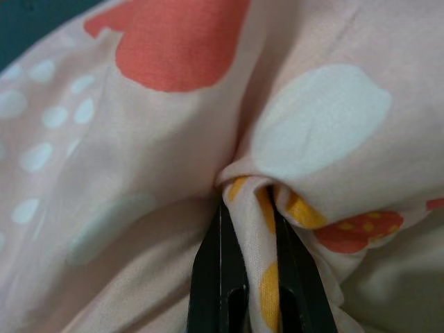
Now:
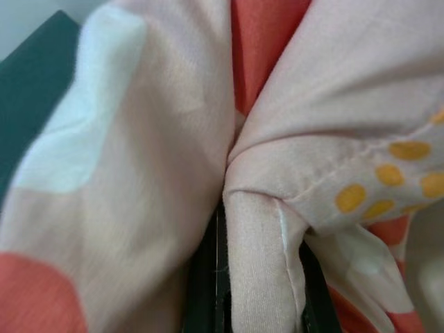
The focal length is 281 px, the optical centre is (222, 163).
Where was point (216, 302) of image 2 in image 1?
on the gripper
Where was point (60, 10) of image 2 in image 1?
out of view
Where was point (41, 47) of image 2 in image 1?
out of view
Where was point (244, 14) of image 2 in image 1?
out of view
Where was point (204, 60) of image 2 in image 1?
out of view
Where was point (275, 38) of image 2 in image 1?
out of view
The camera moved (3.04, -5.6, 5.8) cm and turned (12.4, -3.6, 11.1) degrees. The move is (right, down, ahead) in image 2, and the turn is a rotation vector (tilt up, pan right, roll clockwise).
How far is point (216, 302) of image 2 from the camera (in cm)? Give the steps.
Match in image 1: it moves with the camera, so can't triangulate
Depth ~ 6.4 cm
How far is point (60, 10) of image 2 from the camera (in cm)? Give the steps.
Match in image 1: out of view, so can't triangulate
Depth ~ 91.0 cm
